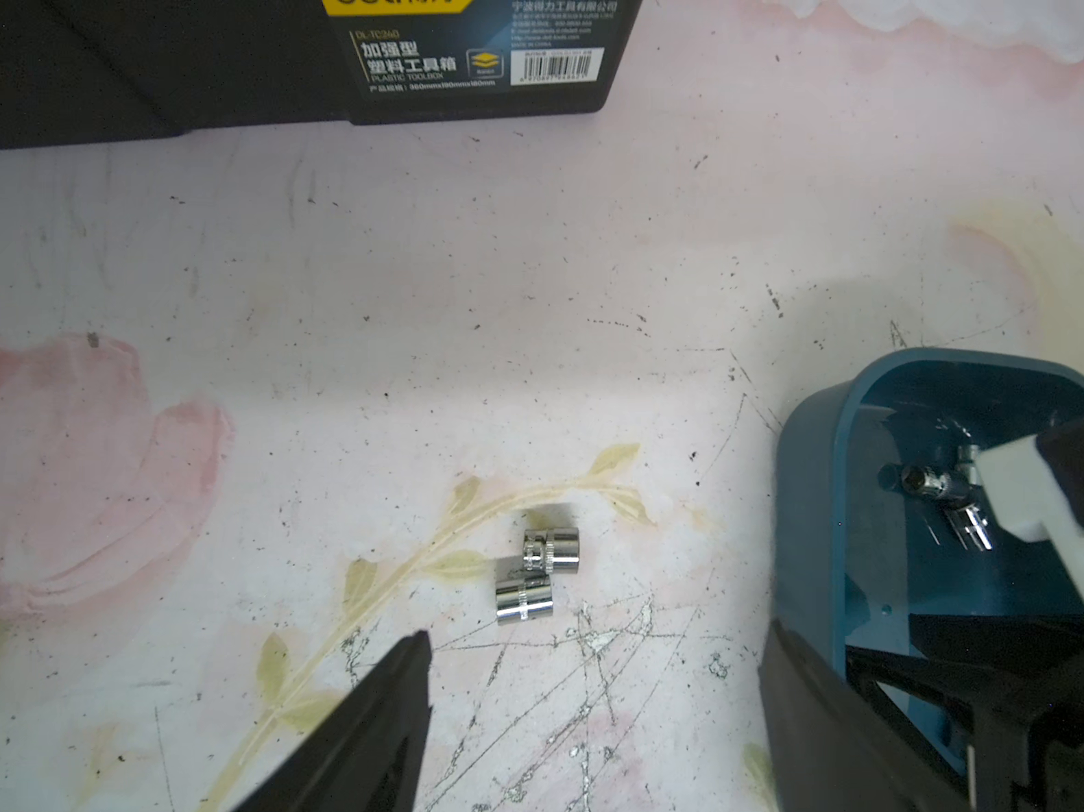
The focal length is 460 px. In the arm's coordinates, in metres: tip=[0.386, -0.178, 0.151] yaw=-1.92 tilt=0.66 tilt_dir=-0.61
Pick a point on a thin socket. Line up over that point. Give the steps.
Thin socket: at (550, 552)
Where the gripper would land: (548, 564)
Offset right in the picture ≈ 0.001 m
Offset up in the picture ≈ 0.004 m
Picture right, in the arm's axes = (cos(yaw), sin(yaw)) = (cos(-1.92), sin(-1.92)) = (-0.342, -0.940)
Picture up, in the arm's axes = (-sin(yaw), cos(yaw)) = (0.940, -0.342)
Move = offset right × picture right + offset up × picture up = 0.001 × (-0.342, -0.940) + 0.004 × (0.940, -0.342) = (0.003, -0.002) m
New position = tip + move = (0.386, -0.178) + (0.003, -0.002) = (0.389, -0.180) m
Length of the move = √(0.003² + (-0.002)²) = 0.004 m
Lined up before the move (within 0.02 m)? 0.004 < 0.02, so yes
